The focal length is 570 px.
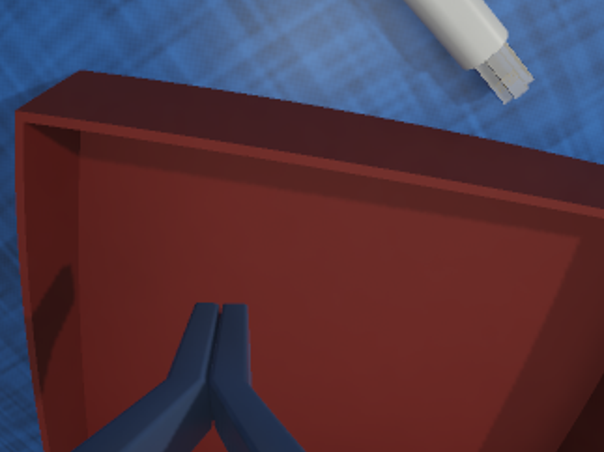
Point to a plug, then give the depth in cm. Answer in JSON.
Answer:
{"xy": [451, 12], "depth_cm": 13.6}

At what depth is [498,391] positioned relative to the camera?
0.210 metres

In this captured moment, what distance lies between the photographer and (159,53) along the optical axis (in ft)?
0.501

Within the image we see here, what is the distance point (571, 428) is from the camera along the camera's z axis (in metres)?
0.224

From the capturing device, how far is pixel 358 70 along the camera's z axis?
156 millimetres

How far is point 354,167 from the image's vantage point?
0.401 ft

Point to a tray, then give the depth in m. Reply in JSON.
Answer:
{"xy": [365, 305], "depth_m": 0.189}

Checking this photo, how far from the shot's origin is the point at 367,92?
0.159 meters

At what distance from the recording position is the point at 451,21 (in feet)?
0.451
